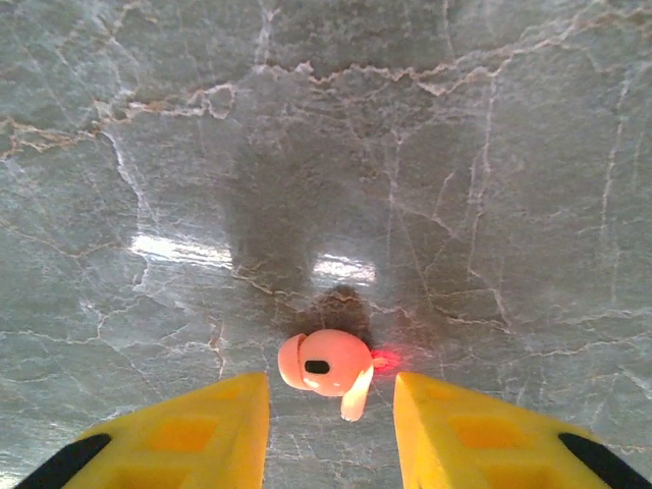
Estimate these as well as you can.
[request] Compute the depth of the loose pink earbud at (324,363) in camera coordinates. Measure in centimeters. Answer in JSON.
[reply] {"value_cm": 9.0}
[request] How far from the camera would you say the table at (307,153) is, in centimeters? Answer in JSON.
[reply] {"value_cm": 7.5}
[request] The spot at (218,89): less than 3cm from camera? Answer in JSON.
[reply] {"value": false}
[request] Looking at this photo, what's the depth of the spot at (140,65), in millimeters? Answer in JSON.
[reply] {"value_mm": 69}
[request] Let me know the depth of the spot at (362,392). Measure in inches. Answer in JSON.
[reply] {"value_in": 4.0}
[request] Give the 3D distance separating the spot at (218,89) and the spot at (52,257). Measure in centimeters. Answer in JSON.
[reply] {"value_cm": 6.0}
